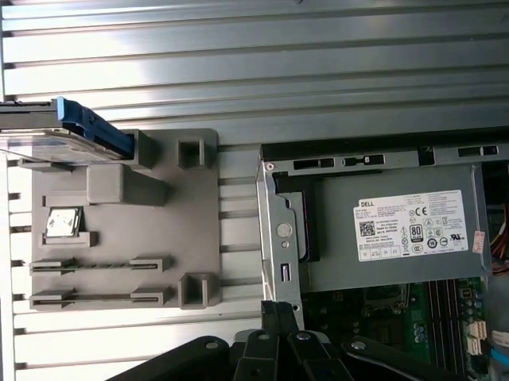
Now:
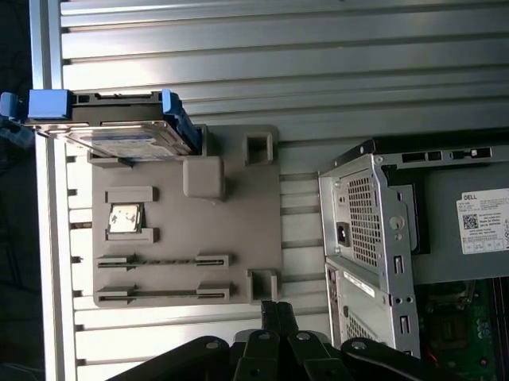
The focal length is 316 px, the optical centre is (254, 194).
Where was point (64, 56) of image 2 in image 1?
[5, 60]
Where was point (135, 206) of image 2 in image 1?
[74, 210]
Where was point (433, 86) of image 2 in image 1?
[375, 89]
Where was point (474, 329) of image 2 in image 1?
[411, 333]
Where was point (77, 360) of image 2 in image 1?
[16, 364]
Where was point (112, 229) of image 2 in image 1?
[49, 233]
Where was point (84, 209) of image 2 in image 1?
[25, 212]
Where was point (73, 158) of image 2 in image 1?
[15, 162]
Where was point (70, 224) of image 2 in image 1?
[10, 228]
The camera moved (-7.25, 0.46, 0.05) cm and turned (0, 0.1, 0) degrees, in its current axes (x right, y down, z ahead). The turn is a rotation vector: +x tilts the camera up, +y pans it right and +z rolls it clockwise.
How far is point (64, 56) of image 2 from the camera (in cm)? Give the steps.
Match in image 1: (5, 60)
Lens distortion: small
Without the rotation = (5, 60) rotated by (0, -0.1, 0) degrees = (4, 60)
Disparity in x = 4 - 64 = -60 px
Pixels from centre = 4 - 254 = -250 px
Depth = (focal length * move right - pixels from centre * move ahead) / disparity = (316 * (-7.25) - (-250) * 0.05) / (-60) = (-2291 - (-12.5)) / (-60) = -2278.5 / (-60) = 38.0 cm
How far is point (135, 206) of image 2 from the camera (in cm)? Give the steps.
Match in image 1: (74, 210)
Lens distortion: small
Without the rotation = (74, 210) rotated by (0, -0.1, 0) degrees = (73, 210)
Disparity in x = 73 - 135 = -62 px
Pixels from centre = 73 - 254 = -181 px
Depth = (focal length * move right - pixels from centre * move ahead) / disparity = (316 * (-7.25) - (-181) * 0.05) / (-62) = (-2291 - (-9.05)) / (-62) = -2281.95 / (-62) = 36.8 cm
